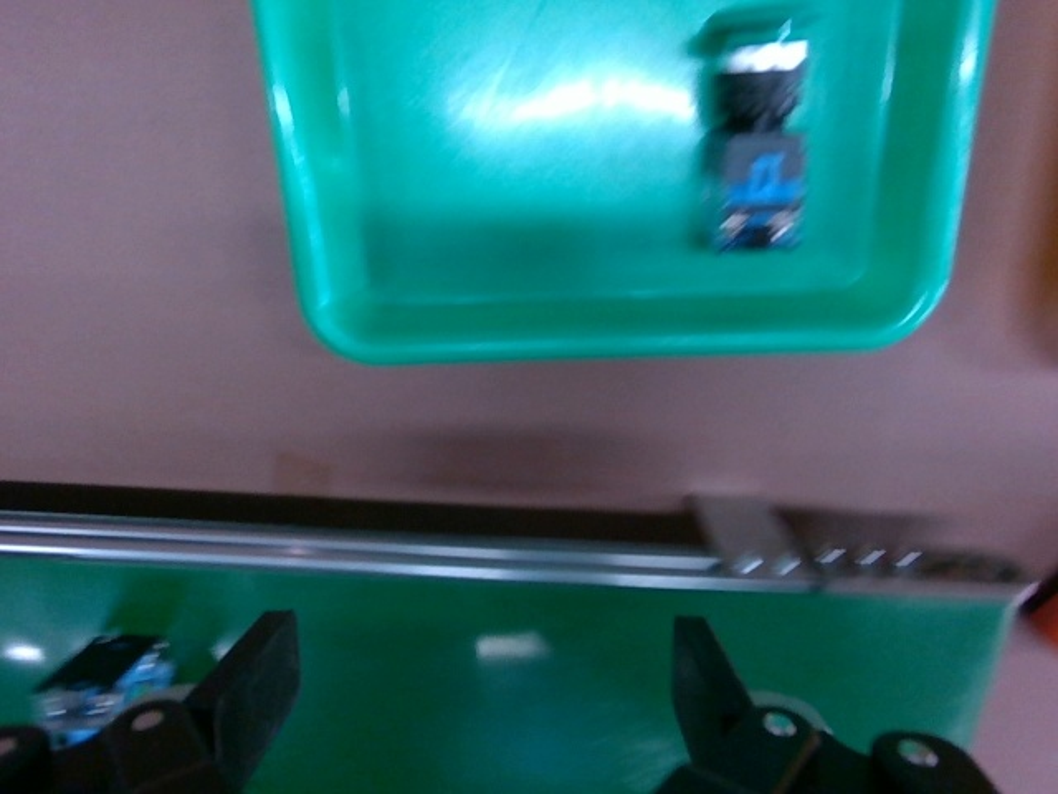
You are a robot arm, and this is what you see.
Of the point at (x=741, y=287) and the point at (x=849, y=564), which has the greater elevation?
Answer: The point at (x=849, y=564)
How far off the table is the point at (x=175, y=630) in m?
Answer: 0.068 m
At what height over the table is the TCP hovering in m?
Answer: 0.139 m
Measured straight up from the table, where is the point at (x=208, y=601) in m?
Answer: 0.068 m
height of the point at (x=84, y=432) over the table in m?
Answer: 0.000 m
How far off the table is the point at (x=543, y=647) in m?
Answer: 0.068 m
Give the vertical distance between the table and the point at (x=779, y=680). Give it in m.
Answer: 0.067 m
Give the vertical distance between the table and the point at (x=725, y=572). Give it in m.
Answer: 0.062 m
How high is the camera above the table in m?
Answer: 0.274 m
